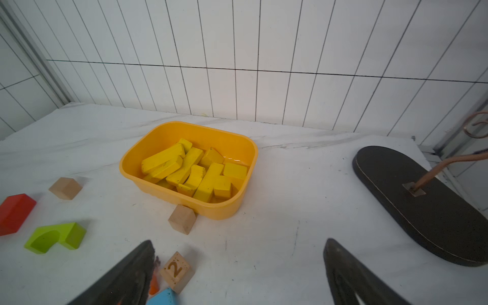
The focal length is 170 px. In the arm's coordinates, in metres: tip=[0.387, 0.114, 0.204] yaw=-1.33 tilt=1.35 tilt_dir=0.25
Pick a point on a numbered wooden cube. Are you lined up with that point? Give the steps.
Numbered wooden cube: pixel (177, 272)
Spot straight below the gripper: below the picture
Error right in the picture ~ -0.083 m
Error up in the picture ~ 0.037 m
Picture right, in the arm's axes = (cos(yaw), sin(yaw)) = (cos(-1.33), sin(-1.33)) = (0.238, -0.971)
Picture up, in the arm's axes = (-sin(yaw), cos(yaw)) = (0.971, 0.238)
Move = error right * picture right + error up * picture up = -0.083 * (0.238, -0.971) + 0.037 * (0.971, 0.238) = (0.016, 0.089) m
Target = tip + move = (0.387, 0.114) + (0.016, 0.089) = (0.403, 0.203) m
Length of the move = sqrt(0.016**2 + 0.089**2) = 0.090 m
Lined up (within 0.02 m)? 0.090 >= 0.02, so no
